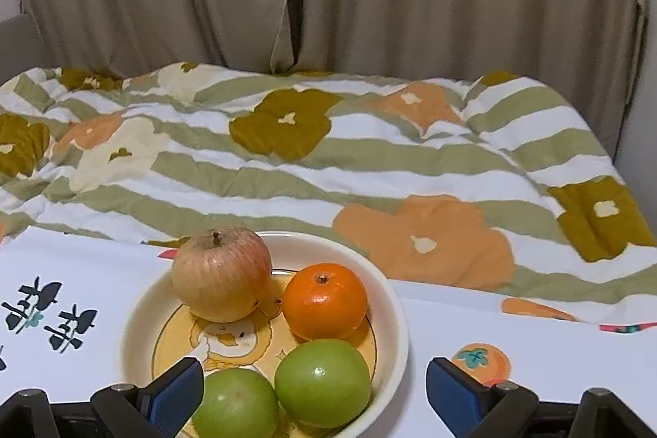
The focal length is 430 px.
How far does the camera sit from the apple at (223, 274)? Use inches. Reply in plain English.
The distance between the lens and the apple at (223, 274) is 11.0 in.

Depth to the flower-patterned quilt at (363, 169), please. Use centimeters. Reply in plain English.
From the viewpoint of this photo, the flower-patterned quilt at (363, 169) is 77.3 cm away.

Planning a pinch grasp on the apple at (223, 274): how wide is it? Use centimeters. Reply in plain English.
The real width of the apple at (223, 274) is roughly 7.2 cm.

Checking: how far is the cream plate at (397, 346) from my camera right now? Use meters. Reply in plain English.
From the viewpoint of this photo, the cream plate at (397, 346) is 0.266 m away.

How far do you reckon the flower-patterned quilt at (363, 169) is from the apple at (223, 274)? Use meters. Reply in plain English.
Between the flower-patterned quilt at (363, 169) and the apple at (223, 274), the distance is 0.548 m.

